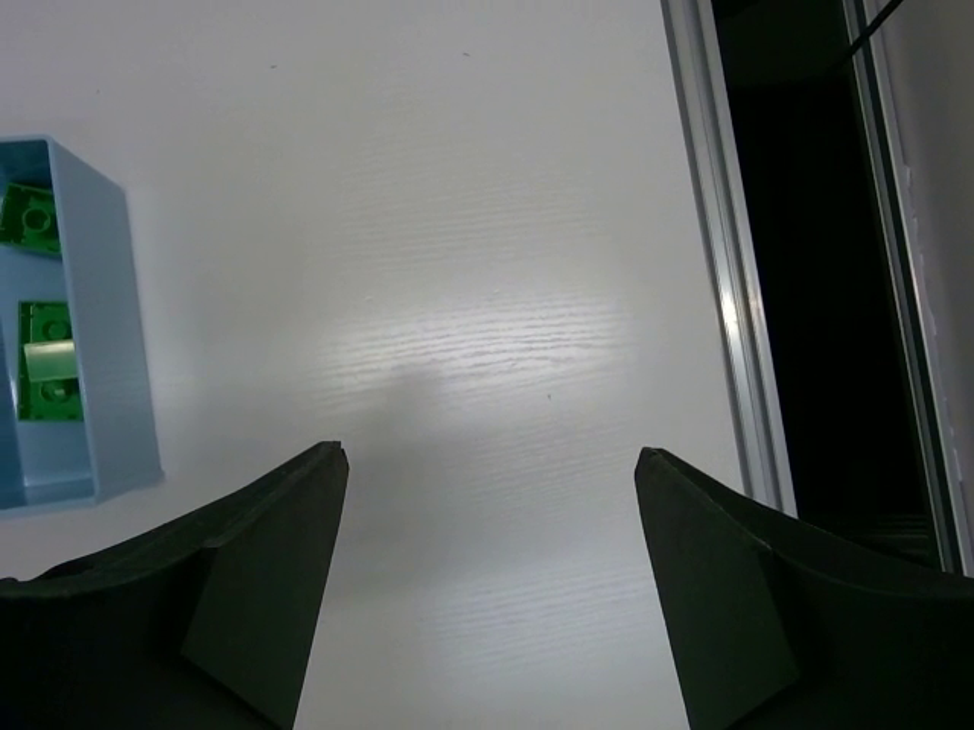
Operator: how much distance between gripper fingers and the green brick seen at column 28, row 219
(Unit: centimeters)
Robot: 31.0 centimeters
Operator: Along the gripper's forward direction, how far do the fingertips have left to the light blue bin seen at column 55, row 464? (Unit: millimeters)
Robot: 95 millimeters
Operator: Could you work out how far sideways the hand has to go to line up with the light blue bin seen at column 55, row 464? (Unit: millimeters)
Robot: 238 millimeters left
